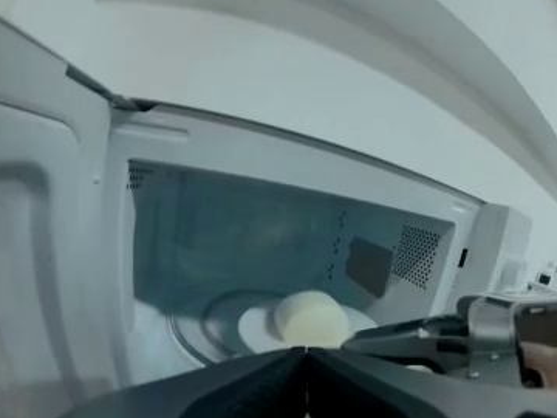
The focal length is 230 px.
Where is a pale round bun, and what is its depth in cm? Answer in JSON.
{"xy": [305, 318], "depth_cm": 21.4}
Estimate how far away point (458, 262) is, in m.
0.23
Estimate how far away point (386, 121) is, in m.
0.53
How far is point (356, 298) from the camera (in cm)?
35.8
